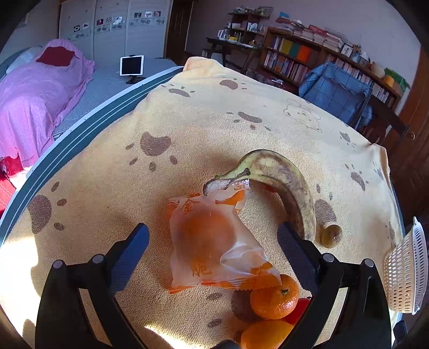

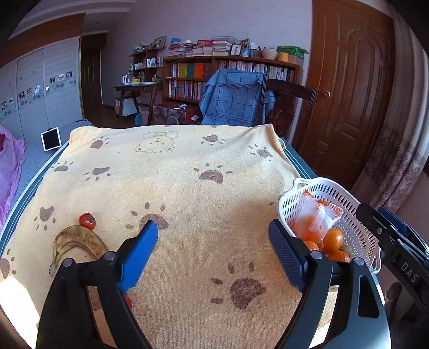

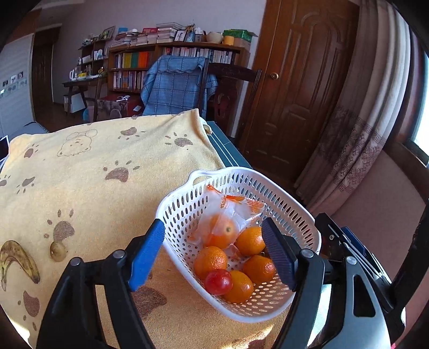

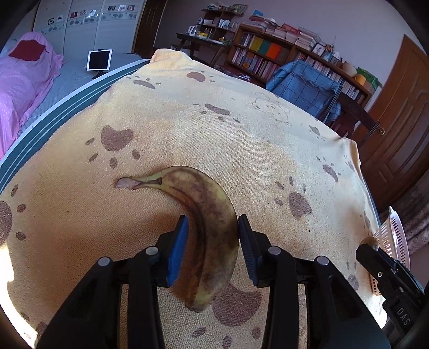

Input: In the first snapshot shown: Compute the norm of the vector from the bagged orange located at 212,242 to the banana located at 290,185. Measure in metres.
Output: Roughly 0.089 m.
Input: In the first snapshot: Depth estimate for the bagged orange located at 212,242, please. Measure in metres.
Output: I'd say 0.094 m.
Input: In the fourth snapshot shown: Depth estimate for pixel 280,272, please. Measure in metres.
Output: I'd estimate 0.061 m.
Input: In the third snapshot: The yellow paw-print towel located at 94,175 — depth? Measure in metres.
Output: 0.249 m.
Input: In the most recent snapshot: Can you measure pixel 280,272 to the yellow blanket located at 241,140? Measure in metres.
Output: Best guess: 0.178 m.
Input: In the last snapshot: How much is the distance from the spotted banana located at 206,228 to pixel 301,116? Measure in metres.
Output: Best guess: 0.410 m.
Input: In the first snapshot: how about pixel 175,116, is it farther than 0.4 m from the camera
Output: No.
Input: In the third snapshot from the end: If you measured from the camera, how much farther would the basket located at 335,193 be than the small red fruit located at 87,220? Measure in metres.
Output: My estimate is 0.044 m.
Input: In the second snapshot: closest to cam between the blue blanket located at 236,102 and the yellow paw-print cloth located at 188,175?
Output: Pretty sure it's the yellow paw-print cloth.
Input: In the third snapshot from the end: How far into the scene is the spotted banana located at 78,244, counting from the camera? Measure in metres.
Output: Looks like 0.156 m.
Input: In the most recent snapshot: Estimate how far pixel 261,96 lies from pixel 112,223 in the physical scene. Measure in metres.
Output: I get 0.389 m.
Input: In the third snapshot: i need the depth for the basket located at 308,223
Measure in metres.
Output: The camera is 0.185 m from the basket located at 308,223.
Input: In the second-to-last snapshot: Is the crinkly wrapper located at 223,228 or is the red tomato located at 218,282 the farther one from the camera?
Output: My answer is the crinkly wrapper.
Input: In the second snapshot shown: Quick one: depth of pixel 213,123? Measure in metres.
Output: Maybe 1.429 m.
